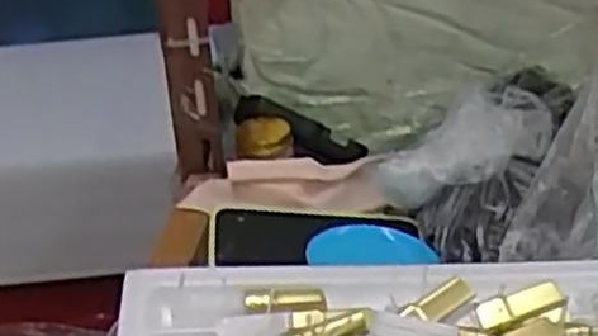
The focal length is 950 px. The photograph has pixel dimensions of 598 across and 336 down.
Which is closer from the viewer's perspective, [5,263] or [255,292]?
[255,292]

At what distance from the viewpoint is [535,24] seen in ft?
2.54

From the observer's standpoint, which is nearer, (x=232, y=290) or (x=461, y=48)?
(x=232, y=290)

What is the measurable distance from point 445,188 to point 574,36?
0.22 metres

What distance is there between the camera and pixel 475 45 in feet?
2.51

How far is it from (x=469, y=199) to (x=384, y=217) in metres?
0.07

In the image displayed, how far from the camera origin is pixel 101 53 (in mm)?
1181

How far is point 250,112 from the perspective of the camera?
30.39 inches

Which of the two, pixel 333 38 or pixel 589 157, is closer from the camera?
pixel 589 157

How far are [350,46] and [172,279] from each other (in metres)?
0.36

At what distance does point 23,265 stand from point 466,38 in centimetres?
50.5

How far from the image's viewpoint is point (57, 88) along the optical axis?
3.948ft

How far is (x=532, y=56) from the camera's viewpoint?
800 mm

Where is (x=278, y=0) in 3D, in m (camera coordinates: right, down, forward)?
(-0.016, -0.132, 0.764)

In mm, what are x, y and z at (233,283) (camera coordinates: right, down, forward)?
(-32, 57, 472)

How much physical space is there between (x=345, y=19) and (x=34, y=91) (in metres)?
0.56

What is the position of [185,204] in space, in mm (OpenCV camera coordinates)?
(-84, 28, 722)

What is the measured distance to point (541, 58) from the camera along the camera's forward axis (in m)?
0.80

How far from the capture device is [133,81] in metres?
1.17

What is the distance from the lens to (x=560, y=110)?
27.07 inches

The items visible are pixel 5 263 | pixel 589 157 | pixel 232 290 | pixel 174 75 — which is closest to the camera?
pixel 232 290

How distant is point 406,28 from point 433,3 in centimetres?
3.0

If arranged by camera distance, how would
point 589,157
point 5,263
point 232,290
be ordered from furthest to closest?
point 5,263 > point 589,157 > point 232,290
